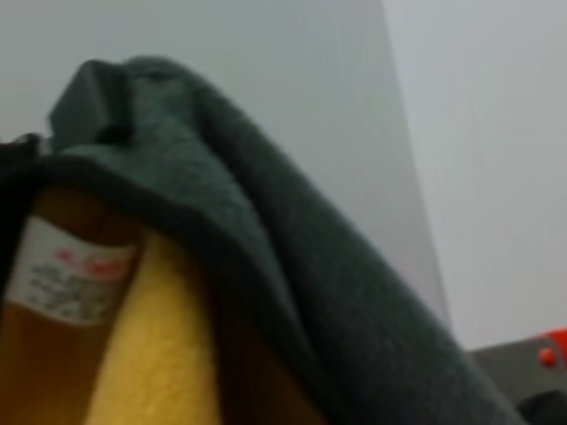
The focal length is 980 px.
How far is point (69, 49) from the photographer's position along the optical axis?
722 mm

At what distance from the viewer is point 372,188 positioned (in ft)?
2.699

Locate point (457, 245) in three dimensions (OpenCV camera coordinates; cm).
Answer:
(14.0, 2.6, 81.5)

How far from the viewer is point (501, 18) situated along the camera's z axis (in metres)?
0.738

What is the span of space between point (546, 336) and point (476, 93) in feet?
0.903

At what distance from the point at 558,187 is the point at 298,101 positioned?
0.700 ft

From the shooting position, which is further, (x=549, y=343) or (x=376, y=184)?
(x=376, y=184)

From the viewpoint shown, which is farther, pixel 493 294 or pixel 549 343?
pixel 493 294

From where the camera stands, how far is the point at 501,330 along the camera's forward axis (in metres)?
0.789

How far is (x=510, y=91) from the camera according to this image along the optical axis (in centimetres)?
74.0

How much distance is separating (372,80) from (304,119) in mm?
77

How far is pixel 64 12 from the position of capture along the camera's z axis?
28.49 inches

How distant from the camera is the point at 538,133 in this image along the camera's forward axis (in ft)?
2.372

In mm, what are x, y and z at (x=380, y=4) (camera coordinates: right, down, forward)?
(84, -180, 848)

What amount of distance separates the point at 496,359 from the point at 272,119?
1.070 ft

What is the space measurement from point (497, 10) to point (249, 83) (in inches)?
7.76

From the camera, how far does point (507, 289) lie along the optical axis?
2.546 ft

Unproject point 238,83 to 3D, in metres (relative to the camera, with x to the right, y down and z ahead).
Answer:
(-0.036, -0.103, 0.780)

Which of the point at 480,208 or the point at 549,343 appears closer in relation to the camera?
the point at 549,343

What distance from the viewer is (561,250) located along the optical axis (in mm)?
724

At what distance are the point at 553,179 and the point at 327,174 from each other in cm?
17.8
